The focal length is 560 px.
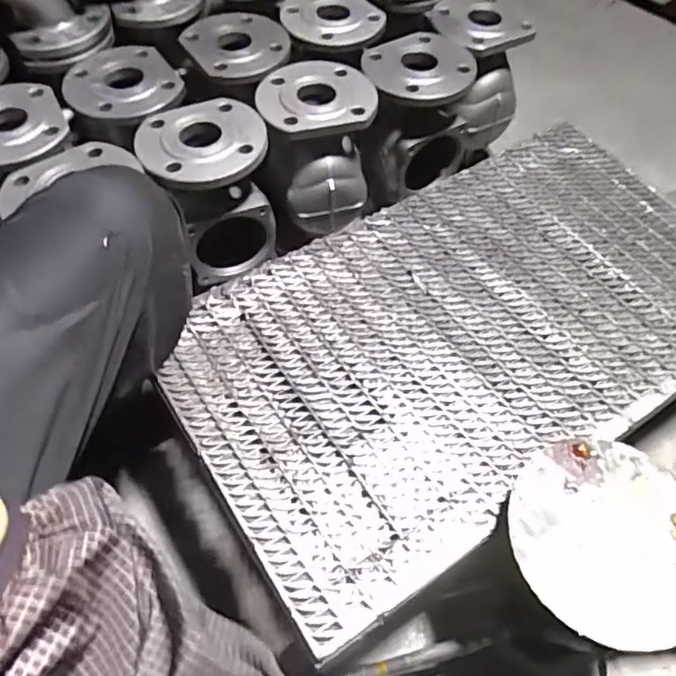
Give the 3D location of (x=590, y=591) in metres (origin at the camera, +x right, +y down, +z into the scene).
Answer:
(0.200, 0.201, 0.446)

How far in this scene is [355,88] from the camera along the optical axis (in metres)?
0.748

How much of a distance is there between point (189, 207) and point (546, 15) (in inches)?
38.88

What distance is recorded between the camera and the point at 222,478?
0.536 m

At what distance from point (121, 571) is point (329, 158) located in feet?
2.093

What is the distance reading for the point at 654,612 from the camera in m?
0.442

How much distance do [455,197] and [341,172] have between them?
0.159m

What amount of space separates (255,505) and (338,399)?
0.136m

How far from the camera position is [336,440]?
0.562 metres

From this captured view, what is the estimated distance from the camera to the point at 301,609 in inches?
18.47

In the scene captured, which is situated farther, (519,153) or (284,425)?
(519,153)

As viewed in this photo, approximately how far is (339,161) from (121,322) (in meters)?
0.448

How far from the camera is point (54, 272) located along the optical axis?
389 millimetres

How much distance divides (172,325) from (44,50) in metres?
0.503

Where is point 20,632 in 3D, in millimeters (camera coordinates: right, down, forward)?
(-98, 91, 174)

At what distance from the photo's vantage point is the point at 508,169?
767 mm

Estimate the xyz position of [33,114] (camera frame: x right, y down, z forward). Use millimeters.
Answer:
(-375, -275, 693)

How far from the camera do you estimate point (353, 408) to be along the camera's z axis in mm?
581

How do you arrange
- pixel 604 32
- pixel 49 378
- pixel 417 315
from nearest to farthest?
1. pixel 49 378
2. pixel 417 315
3. pixel 604 32

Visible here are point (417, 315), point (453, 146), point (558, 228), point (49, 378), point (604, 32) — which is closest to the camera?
point (49, 378)

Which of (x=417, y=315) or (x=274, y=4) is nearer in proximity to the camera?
(x=417, y=315)

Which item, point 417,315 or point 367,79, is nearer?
point 417,315

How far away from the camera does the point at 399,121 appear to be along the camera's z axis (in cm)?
79.1
